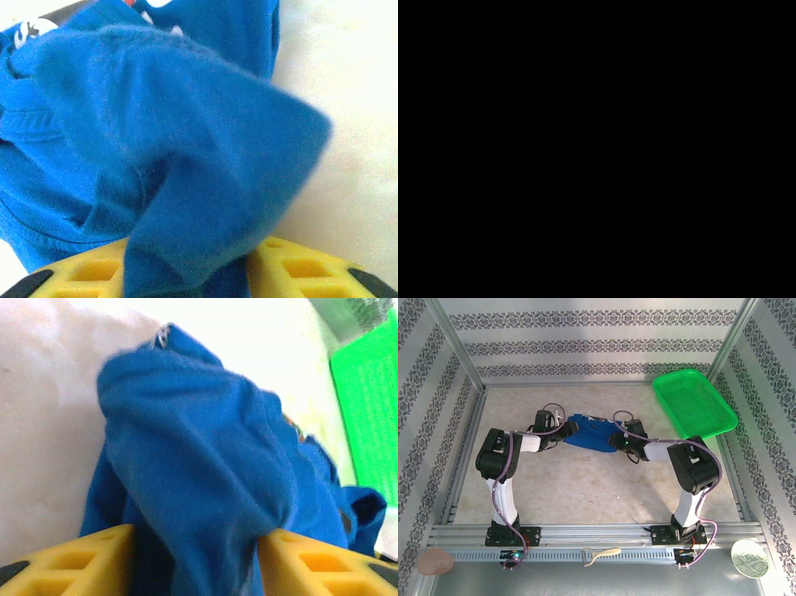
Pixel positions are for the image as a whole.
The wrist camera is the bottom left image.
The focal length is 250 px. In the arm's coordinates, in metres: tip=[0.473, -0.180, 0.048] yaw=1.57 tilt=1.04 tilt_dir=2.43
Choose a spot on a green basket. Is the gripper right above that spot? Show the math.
Green basket: at (366, 409)
Where the gripper would land: (197, 538)
Error right in the picture ≈ 0.390 m
Error up in the picture ≈ 0.174 m
Picture right, in the arm's axes = (cos(yaw), sin(yaw)) = (cos(1.57), sin(1.57)) = (0.001, 1.000)
Picture up, in the arm's axes = (-sin(yaw), cos(yaw)) = (-1.000, 0.001)
Move = error right × picture right + error up × picture up = 0.390 × (0.001, 1.000) + 0.174 × (-1.000, 0.001) = (-0.174, 0.390) m
New position = tip + move = (0.473, -0.180) + (-0.174, 0.390) = (0.299, 0.210) m
Distance to move = √((-0.174)² + 0.390²) = 0.427 m
Lined up (within 0.02 m)? 0.427 ≥ 0.02, so no
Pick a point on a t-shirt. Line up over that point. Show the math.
T-shirt: at (199, 459)
Where the gripper would land: (197, 538)
Error right in the picture ≈ -0.018 m
Error up in the picture ≈ 0.025 m
Picture right, in the arm's axes = (cos(yaw), sin(yaw)) = (cos(1.57), sin(1.57)) = (0.001, 1.000)
Picture up, in the arm's axes = (-sin(yaw), cos(yaw)) = (-1.000, 0.001)
Move = error right × picture right + error up × picture up = -0.018 × (0.001, 1.000) + 0.025 × (-1.000, 0.001) = (-0.025, -0.018) m
New position = tip + move = (0.473, -0.180) + (-0.025, -0.018) = (0.448, -0.198) m
Distance to move = √((-0.025)² + (-0.018)²) = 0.031 m
Lined up already (within 0.02 m)? 0.031 ≥ 0.02, so no
